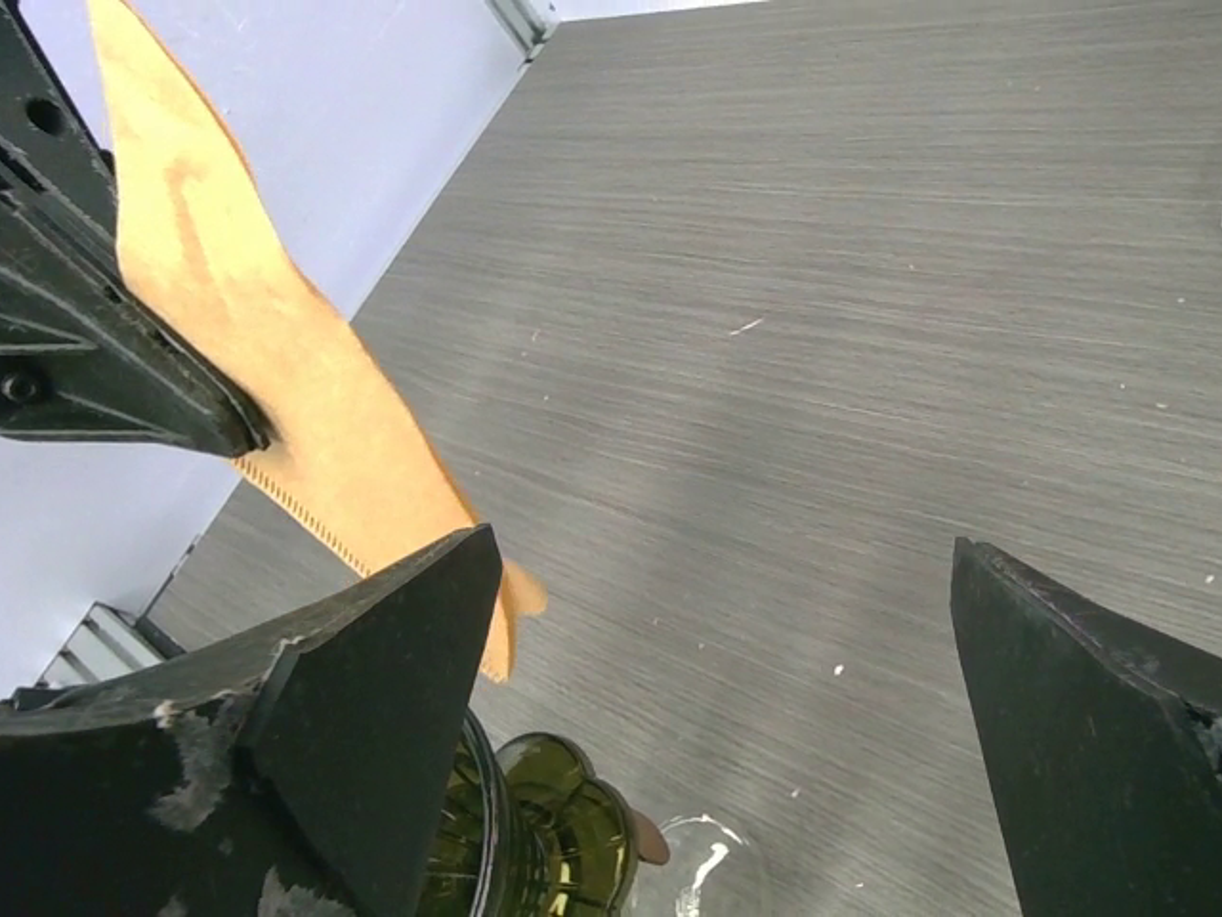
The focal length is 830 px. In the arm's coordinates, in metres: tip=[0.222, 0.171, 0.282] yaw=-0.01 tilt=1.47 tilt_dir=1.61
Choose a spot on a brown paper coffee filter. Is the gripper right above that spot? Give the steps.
Brown paper coffee filter: pixel (352, 472)
Where the gripper would land: (1001, 810)
Offset right in the picture ≈ -0.084 m
Offset up in the picture ≈ 0.031 m
Picture right, in the arm's axes = (cos(yaw), sin(yaw)) = (cos(-0.01), sin(-0.01)) = (1.000, -0.010)
Picture up, in the arm's axes = (-sin(yaw), cos(yaw)) = (0.010, 1.000)
Move = offset right × picture right + offset up × picture up = -0.084 × (1.000, -0.010) + 0.031 × (0.010, 1.000) = (-0.084, 0.032) m
Goal = tip + move = (0.222, 0.171) + (-0.084, 0.032) = (0.138, 0.203) m
Distance to move = √((-0.084)² + 0.032²) = 0.090 m
Lined up (within 0.02 m)? 0.090 ≥ 0.02, so no
